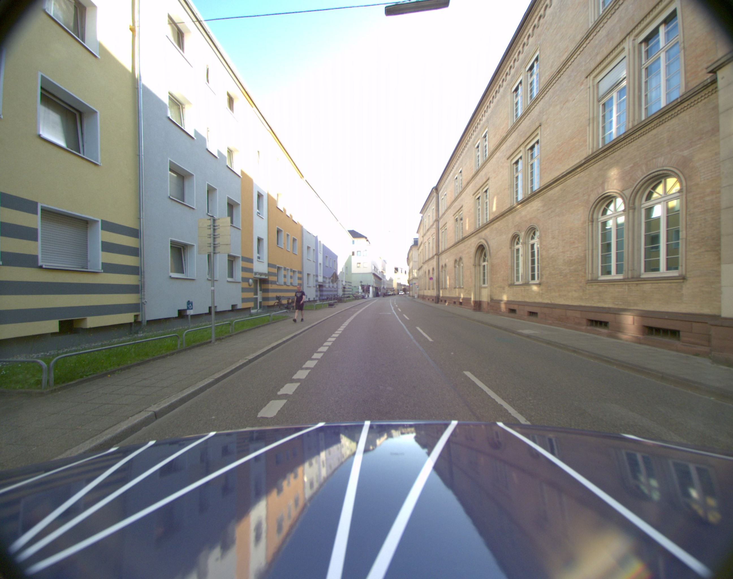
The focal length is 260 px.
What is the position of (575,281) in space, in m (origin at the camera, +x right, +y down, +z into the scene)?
(7.54, -0.38, 9.33)

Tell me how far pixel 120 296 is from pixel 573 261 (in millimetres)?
14708

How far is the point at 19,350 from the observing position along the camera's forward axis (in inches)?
207

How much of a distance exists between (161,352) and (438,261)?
28797 millimetres

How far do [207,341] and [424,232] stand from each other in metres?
36.7

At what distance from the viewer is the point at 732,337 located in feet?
15.8

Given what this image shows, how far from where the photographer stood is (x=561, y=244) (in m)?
10.0

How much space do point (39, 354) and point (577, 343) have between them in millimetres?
13596

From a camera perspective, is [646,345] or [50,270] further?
[646,345]

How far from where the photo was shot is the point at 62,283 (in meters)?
5.87

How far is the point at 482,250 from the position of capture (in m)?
18.6

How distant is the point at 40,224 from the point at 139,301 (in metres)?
2.68

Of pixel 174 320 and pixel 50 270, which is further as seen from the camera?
pixel 174 320

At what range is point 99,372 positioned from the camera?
15.2 ft

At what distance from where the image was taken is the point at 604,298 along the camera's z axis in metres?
8.15

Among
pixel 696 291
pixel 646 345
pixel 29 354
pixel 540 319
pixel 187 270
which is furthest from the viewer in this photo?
pixel 540 319

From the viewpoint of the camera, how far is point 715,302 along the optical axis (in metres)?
5.43

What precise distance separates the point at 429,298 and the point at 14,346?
1368 inches

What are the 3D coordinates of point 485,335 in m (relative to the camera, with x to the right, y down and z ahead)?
(4.50, 1.65, 9.84)

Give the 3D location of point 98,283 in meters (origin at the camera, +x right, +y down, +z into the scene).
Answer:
(-6.97, -0.23, 6.65)

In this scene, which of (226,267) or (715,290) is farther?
(226,267)

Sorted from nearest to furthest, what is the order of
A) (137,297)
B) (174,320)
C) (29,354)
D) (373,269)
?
(29,354)
(137,297)
(174,320)
(373,269)

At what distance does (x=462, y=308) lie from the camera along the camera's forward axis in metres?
22.0
